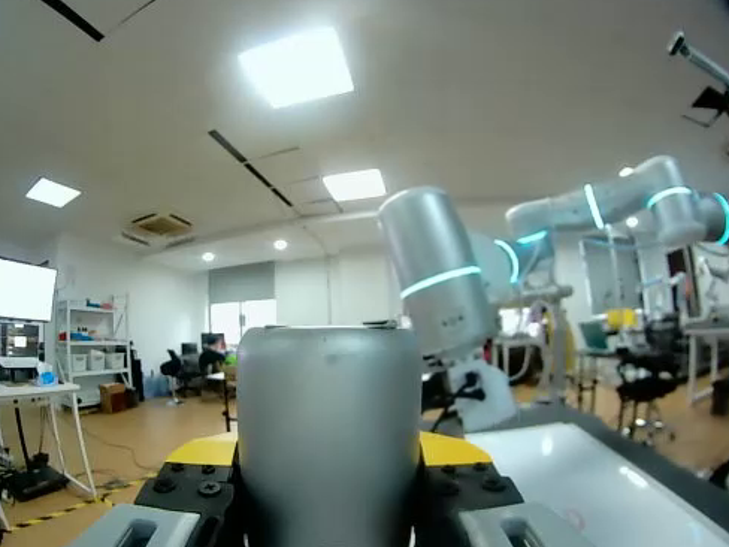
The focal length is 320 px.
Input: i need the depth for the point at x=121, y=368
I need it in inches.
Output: I'd estimate 134.8 inches.
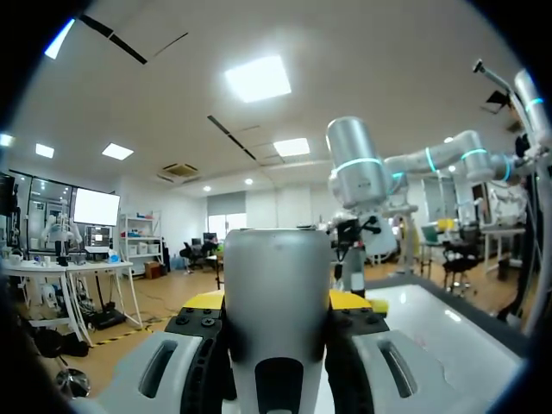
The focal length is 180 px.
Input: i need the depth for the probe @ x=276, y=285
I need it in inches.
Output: I'd estimate 2.7 inches.
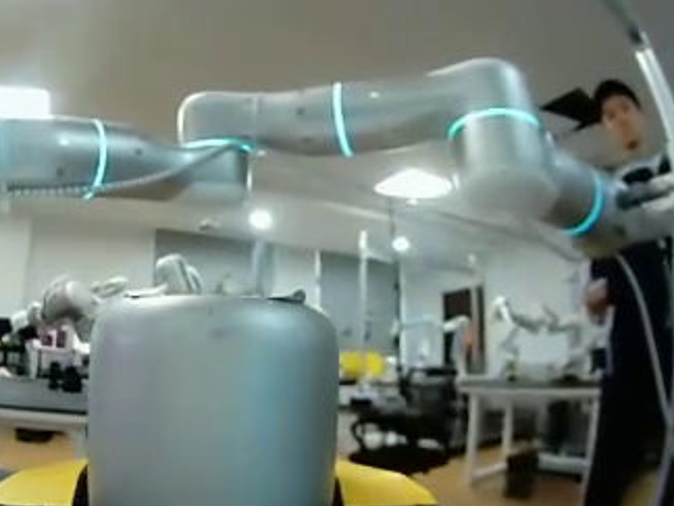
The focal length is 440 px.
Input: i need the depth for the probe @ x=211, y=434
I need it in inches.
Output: I'd estimate 2.6 inches.
